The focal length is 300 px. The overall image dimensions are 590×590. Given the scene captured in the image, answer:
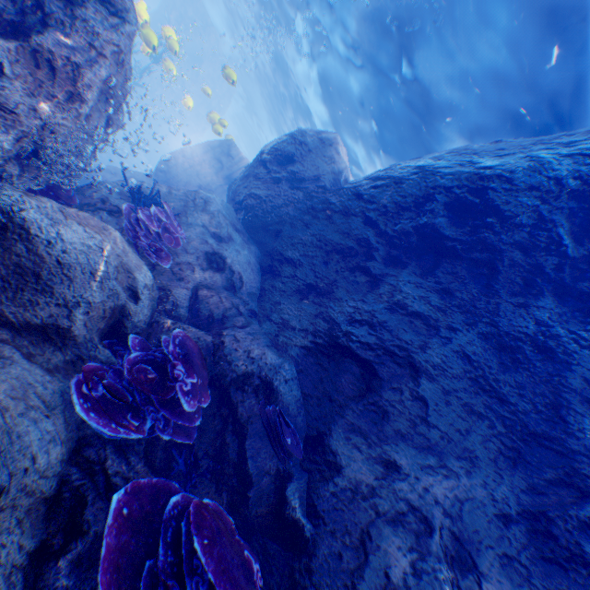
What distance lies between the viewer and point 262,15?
18.2 m

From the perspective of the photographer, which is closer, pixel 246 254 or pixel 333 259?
pixel 333 259

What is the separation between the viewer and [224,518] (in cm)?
280

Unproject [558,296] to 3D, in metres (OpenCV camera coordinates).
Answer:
(4.22, 0.02, 4.73)

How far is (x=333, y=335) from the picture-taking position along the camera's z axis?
5.06m

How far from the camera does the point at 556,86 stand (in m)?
6.87

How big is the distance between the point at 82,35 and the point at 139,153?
2994cm

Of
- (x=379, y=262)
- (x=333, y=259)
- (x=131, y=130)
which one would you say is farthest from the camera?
(x=131, y=130)

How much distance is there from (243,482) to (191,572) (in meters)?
1.63

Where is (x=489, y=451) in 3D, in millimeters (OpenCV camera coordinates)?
(2690, 2166, 4090)

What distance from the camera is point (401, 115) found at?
12.1m

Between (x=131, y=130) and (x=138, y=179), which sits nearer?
(x=138, y=179)

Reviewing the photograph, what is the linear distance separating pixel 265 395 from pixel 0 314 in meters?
3.26

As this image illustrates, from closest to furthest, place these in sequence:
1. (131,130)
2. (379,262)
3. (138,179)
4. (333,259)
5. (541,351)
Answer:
(541,351)
(379,262)
(333,259)
(138,179)
(131,130)

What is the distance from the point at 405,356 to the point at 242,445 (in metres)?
2.80

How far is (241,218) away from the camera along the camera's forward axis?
779 cm

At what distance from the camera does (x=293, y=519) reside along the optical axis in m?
3.43

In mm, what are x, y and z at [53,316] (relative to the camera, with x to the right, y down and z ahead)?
(-2442, 219, 2988)

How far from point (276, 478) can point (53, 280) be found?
351 cm

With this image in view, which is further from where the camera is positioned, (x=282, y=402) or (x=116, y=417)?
(x=282, y=402)

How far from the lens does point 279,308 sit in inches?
239

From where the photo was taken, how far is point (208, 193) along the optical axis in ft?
24.3

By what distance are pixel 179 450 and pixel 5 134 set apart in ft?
14.5
